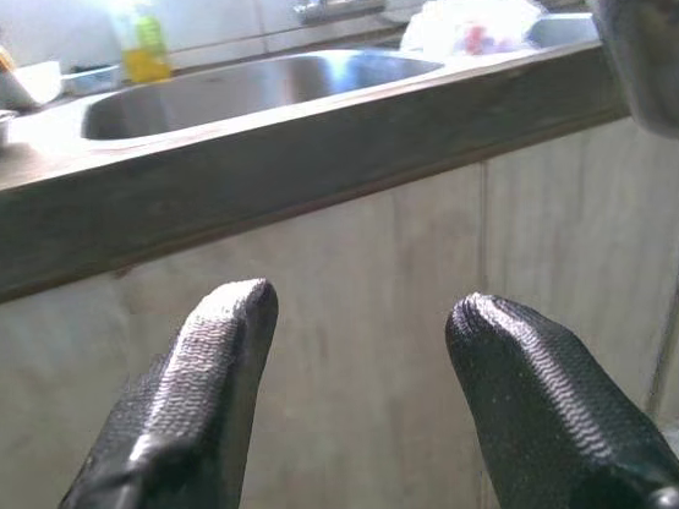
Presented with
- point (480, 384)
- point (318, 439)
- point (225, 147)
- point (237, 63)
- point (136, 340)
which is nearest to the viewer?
point (480, 384)

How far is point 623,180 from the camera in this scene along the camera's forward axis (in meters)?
0.659

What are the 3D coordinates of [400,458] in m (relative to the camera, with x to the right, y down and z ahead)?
(0.087, 0.291, 0.713)

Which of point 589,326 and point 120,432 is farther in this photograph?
point 589,326

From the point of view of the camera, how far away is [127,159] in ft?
1.269

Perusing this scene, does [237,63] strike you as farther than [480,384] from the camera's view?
Yes

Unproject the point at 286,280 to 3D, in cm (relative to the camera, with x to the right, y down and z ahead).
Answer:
(-5.4, 2.7, 50.9)

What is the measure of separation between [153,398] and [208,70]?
0.903 meters

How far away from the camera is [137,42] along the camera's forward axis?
793 millimetres

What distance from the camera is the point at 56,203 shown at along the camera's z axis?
14.92 inches

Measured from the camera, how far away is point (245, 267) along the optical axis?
1.583ft

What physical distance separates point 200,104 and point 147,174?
519mm

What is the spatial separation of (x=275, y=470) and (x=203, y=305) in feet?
1.978

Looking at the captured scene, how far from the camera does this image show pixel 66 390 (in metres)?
0.470

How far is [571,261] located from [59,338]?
62.4 cm

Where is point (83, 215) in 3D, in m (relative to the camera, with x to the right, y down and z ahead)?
(-0.203, -0.031, 0.390)

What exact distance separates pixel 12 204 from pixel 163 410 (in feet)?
1.264

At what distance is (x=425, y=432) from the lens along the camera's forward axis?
2.318ft

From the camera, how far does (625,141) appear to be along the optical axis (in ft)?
2.057

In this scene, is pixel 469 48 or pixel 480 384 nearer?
pixel 480 384

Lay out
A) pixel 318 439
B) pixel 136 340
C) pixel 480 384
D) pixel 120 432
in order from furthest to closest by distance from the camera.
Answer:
pixel 318 439 → pixel 136 340 → pixel 480 384 → pixel 120 432

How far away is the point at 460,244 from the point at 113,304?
0.376 m

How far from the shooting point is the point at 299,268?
0.509 metres
